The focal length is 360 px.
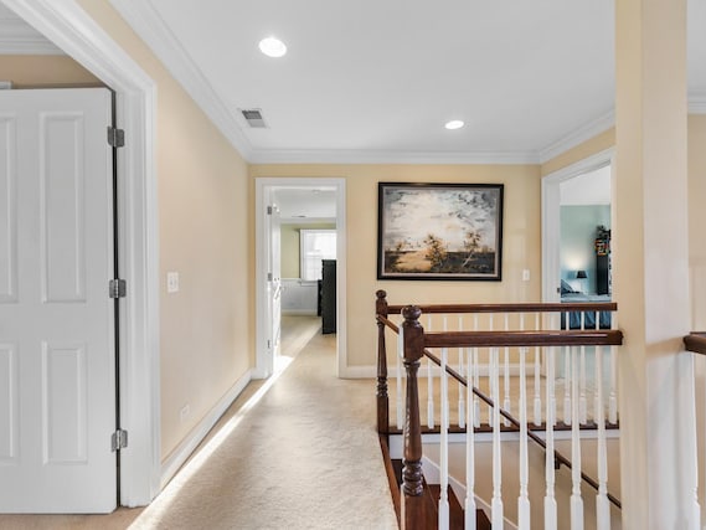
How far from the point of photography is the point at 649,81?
127cm

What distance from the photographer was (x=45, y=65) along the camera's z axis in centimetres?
174

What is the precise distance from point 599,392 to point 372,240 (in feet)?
8.43

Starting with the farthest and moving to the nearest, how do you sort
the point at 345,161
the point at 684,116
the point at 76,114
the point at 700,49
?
the point at 345,161
the point at 700,49
the point at 76,114
the point at 684,116

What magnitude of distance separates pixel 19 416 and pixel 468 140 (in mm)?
3724

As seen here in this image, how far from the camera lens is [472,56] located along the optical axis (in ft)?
6.73

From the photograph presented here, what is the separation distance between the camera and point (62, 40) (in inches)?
51.2

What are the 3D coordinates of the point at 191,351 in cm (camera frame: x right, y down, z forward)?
(-103, 56, 227)

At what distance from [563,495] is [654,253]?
2208mm

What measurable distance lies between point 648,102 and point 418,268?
258 cm

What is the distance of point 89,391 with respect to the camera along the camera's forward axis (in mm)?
1673

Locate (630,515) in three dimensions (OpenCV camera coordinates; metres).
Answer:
(1.02, 0.92, 1.30)

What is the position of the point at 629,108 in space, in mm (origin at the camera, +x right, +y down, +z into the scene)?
(1033, -584, 1330)

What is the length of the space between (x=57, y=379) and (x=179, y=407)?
2.10 ft

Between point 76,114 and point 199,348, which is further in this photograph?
point 199,348

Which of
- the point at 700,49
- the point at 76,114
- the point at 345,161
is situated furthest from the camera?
the point at 345,161

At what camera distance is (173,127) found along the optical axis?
205 centimetres

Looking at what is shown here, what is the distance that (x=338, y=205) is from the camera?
12.2ft

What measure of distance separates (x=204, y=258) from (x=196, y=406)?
99 centimetres

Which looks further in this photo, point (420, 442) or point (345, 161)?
point (345, 161)

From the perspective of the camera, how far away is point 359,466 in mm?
2065

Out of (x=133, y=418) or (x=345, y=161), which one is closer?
(x=133, y=418)

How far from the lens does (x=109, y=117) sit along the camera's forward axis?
5.51ft
